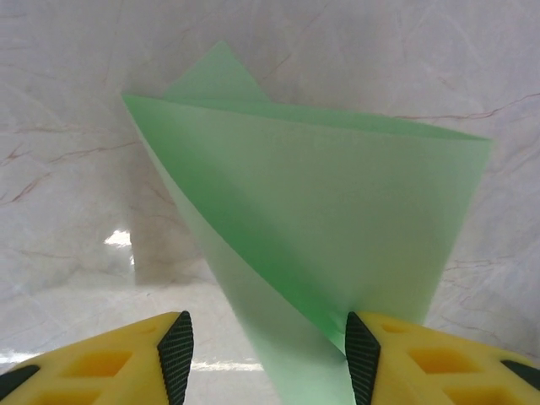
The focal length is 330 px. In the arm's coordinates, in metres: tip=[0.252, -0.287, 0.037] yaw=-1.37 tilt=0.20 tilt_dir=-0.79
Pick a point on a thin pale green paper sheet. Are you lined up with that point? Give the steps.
Thin pale green paper sheet: at (323, 214)
Spot straight below the gripper: (257, 288)
Error right in the picture ≈ 0.020 m
Error up in the picture ≈ 0.025 m
Picture right, in the arm's axes = (cos(yaw), sin(yaw)) = (cos(-1.37), sin(-1.37)) = (0.199, -0.980)
Picture up, in the arm's axes = (-sin(yaw), cos(yaw)) = (0.980, 0.199)
Move = error right × picture right + error up × picture up = 0.020 × (0.199, -0.980) + 0.025 × (0.980, 0.199) = (0.028, -0.015) m
New position = tip + move = (0.252, -0.287) + (0.028, -0.015) = (0.280, -0.302) m
Length of the move = √(0.028² + (-0.015)²) = 0.032 m
Lined up (within 0.02 m)? 0.032 ≥ 0.02, so no
